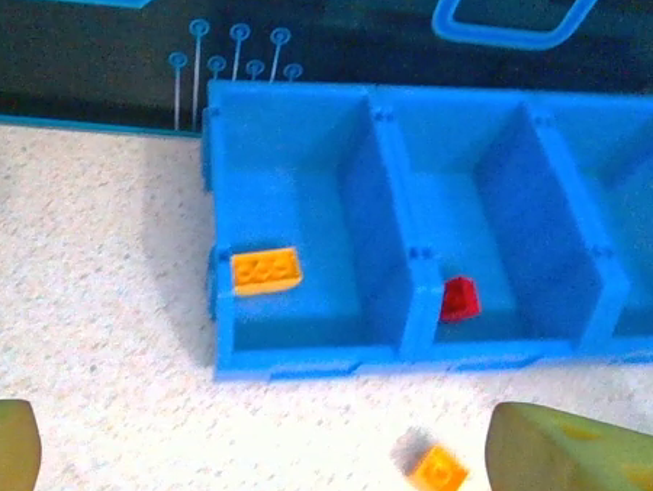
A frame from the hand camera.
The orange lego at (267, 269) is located 406 millimeters from the end effector's fingertips.
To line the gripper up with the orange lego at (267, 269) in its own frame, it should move 6 millimeters to the right and 189 millimeters down.
